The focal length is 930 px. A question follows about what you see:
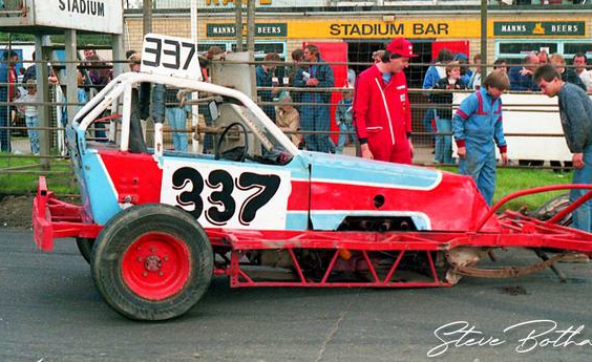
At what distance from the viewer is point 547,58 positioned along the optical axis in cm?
1322

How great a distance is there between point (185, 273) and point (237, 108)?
62.9 inches

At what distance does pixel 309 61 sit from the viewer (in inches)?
471

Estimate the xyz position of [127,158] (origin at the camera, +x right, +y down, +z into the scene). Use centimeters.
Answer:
(-118, -15, 653)

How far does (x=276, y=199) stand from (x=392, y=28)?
501 inches

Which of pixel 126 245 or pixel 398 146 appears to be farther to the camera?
pixel 398 146

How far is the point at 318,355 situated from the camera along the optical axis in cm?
563

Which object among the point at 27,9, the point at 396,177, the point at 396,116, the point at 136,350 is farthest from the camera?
the point at 27,9

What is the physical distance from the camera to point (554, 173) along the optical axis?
13.1 metres

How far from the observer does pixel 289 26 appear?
19.0m

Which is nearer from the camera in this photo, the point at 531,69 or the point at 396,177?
the point at 396,177

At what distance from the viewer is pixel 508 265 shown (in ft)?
27.6

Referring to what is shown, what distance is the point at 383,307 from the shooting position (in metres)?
6.70

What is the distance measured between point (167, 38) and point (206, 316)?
6.76 feet

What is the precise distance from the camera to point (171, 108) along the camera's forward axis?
11.7 meters

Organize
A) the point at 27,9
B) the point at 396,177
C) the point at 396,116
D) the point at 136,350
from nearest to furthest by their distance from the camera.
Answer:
the point at 136,350
the point at 396,177
the point at 396,116
the point at 27,9

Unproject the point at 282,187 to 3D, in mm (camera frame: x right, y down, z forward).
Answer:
(-95, 46, 6741)

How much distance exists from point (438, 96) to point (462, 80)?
0.42 metres

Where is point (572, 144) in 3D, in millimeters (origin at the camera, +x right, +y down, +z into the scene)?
(2462, -327, 8238)

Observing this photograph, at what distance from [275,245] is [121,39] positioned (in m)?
6.86

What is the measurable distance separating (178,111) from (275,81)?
1402 mm

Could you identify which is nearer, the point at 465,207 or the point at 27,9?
the point at 465,207

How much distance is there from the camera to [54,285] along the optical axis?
741 cm
